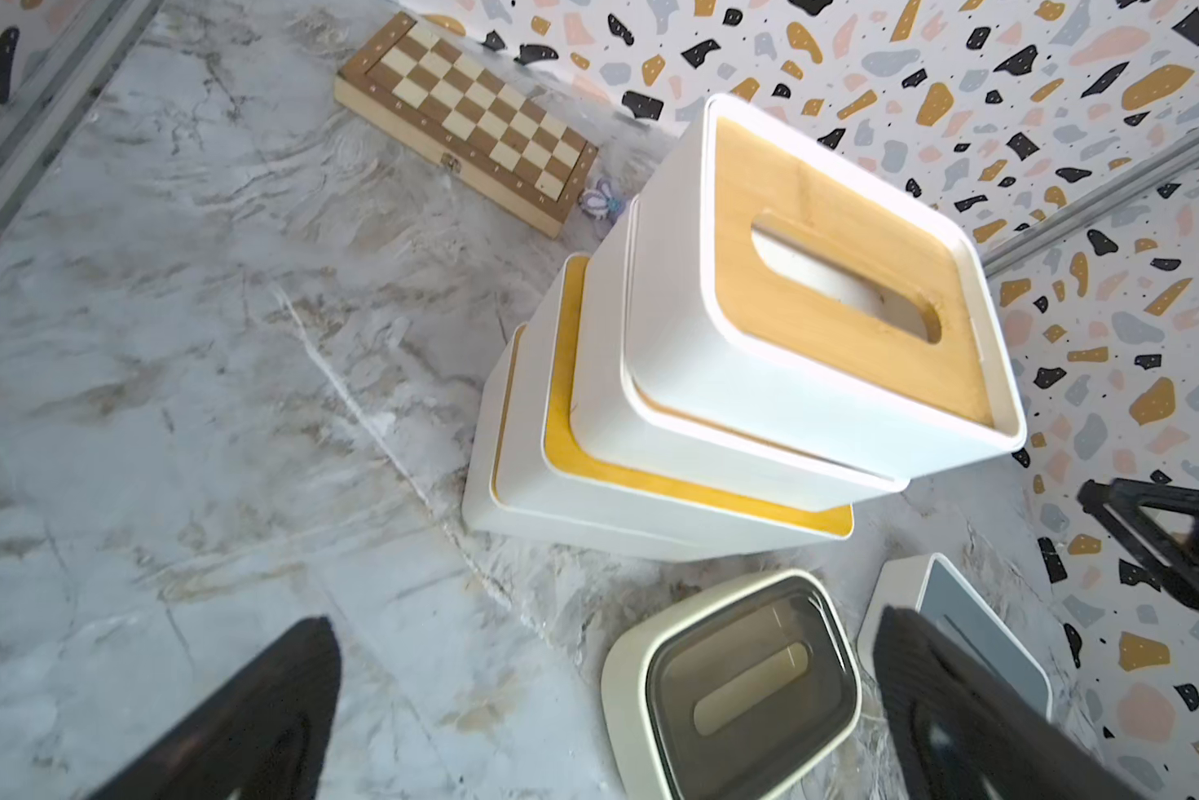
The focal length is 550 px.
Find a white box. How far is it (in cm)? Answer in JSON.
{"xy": [796, 275], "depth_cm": 24.2}
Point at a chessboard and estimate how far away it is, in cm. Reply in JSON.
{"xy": [411, 81], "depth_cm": 52.6}
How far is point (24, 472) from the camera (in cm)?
32.0
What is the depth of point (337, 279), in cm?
44.7
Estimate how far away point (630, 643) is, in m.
0.400
